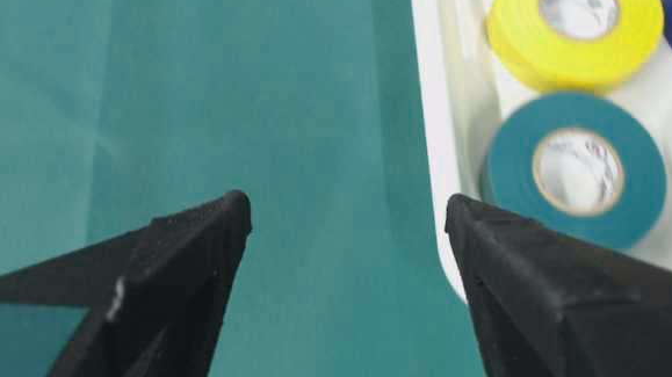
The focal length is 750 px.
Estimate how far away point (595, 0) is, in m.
0.34
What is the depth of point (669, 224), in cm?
31.6
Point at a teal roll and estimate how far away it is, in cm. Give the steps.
Position in the image: (571, 171)
Opposite edges: (497, 133), (664, 197)
Size in the image = √((664 - 497)² + (197 - 133)²) = 179 px
Actual size ≈ 7.1 cm
Depth = focal length · actual size / size in the image = 750 · 7.1 / 179 = 29.7 cm
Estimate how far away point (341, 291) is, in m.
0.30
